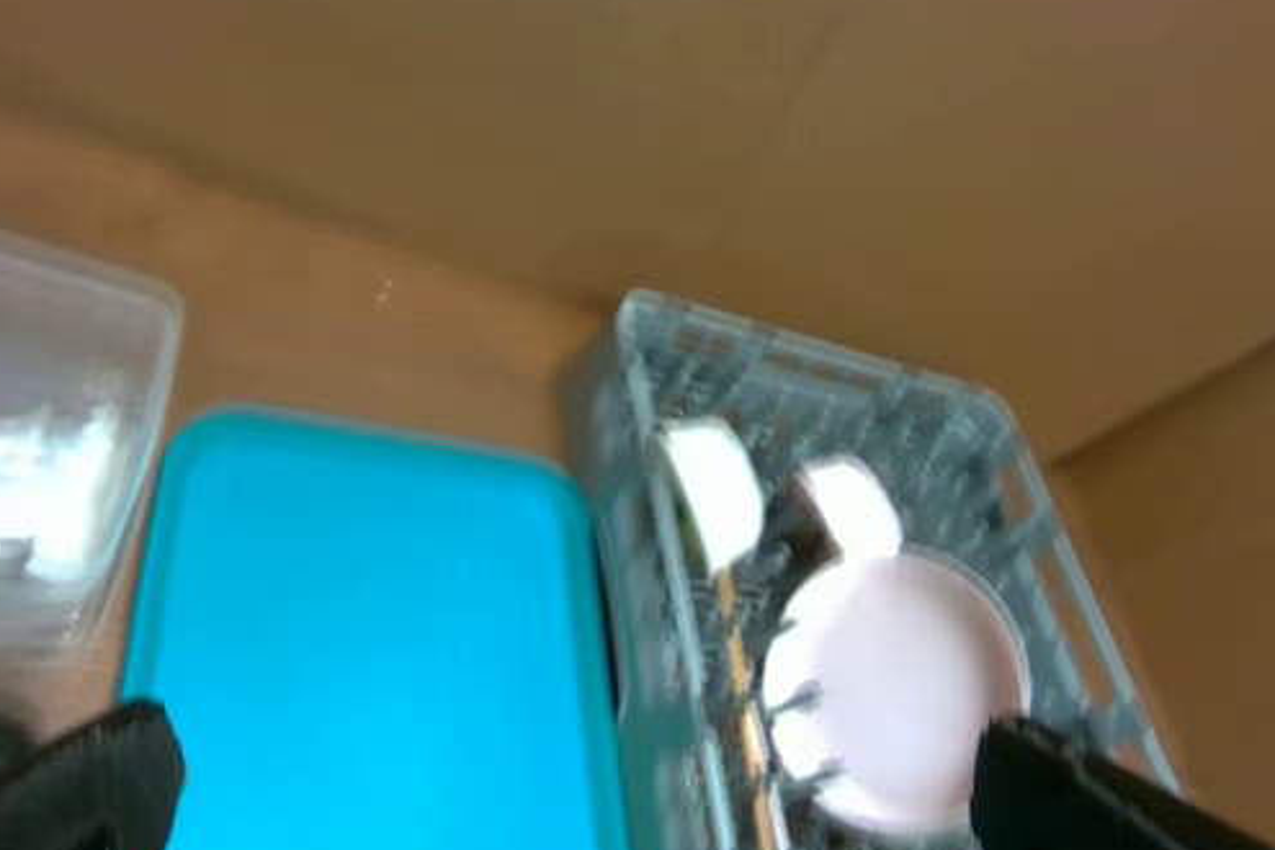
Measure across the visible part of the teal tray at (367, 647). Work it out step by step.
Real size: about 30.2 cm
Edge pixels: (130, 660), (604, 660)
Size in the image = 604 - 130 = 474 px
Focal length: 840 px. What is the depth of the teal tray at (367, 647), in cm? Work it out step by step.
Distance from the camera = focal length * real size / size in the image = 840 * 30.2 / 474 = 53.5 cm
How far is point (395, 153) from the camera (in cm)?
65.7
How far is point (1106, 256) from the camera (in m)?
0.781
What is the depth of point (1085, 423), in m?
1.016
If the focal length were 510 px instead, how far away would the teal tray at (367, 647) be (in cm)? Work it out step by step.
Distance from the camera = focal length * real size / size in the image = 510 * 30.2 / 474 = 32.5 cm
